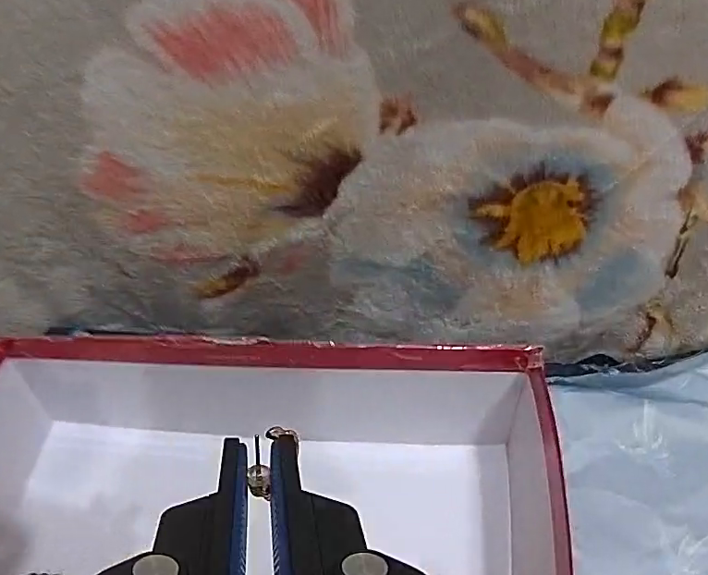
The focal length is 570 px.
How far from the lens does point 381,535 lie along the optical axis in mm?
302

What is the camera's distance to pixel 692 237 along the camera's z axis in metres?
0.310

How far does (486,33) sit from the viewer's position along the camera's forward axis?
23.8cm

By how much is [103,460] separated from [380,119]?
0.904 ft

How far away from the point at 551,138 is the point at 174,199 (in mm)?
207

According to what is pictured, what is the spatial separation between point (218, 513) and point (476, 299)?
0.927 feet

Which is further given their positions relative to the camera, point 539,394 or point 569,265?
point 569,265

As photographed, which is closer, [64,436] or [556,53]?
[556,53]

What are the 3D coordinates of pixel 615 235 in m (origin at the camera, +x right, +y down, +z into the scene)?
(0.152, -0.031, 0.307)

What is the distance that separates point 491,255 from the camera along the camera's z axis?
0.327m

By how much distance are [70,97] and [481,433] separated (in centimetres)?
29.9

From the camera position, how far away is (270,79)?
0.257 meters

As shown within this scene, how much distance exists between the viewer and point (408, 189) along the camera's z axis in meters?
0.305

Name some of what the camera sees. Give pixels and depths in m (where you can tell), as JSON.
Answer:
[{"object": "small gold earring", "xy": [259, 471]}, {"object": "red box", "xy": [552, 471], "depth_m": 0.241}]

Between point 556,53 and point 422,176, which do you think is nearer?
point 556,53

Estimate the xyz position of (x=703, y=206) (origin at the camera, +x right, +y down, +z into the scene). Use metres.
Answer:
(0.207, -0.049, 0.289)

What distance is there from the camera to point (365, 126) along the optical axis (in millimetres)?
279

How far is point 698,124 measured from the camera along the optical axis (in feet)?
0.819
